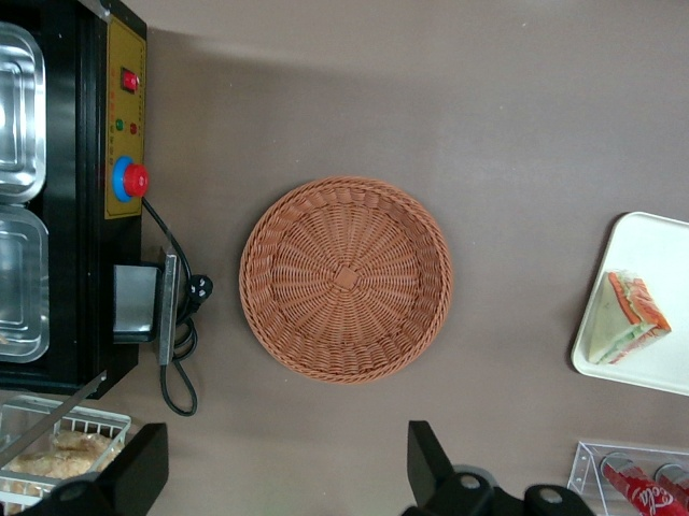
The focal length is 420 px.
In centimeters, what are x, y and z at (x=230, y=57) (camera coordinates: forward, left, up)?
(56.0, 15.7, 27.8)

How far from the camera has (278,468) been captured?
0.670m

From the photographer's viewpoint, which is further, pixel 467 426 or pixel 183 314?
pixel 467 426

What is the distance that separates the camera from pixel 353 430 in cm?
66.3

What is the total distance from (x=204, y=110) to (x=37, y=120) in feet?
0.632

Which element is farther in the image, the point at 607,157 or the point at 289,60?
the point at 607,157

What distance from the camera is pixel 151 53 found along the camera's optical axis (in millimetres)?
555

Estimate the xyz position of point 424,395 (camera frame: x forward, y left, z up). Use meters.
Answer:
(0.656, -0.122, -0.207)

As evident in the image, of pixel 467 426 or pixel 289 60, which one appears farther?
pixel 467 426

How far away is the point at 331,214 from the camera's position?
586 mm

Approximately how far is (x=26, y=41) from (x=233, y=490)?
2.176 feet

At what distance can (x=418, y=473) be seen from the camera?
0.129 metres

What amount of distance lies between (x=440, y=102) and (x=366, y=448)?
1.771 ft

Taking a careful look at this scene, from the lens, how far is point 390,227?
1.947 ft

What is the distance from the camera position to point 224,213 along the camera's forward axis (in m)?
0.595

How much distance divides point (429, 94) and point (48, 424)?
1.956ft

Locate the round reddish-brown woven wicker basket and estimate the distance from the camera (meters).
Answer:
(345, 280), 0.604 meters

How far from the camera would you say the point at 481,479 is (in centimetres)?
10.5
